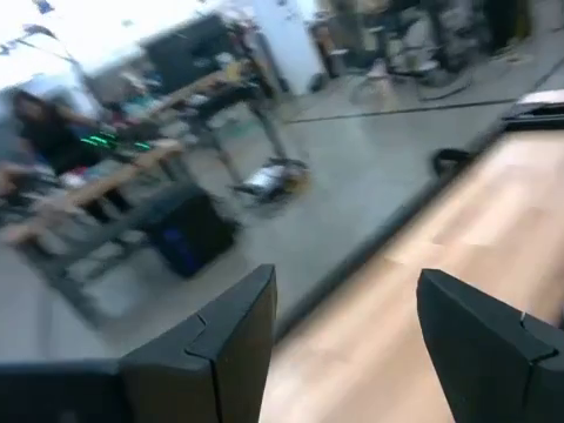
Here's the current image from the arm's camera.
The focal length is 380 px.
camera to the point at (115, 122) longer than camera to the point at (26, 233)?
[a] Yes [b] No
a
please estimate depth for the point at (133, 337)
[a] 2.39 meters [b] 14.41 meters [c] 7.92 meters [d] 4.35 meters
a
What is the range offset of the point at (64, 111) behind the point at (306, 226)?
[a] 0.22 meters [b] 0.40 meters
b
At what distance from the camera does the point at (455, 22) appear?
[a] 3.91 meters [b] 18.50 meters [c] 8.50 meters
a
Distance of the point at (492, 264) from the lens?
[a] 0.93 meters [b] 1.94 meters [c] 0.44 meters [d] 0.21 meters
c
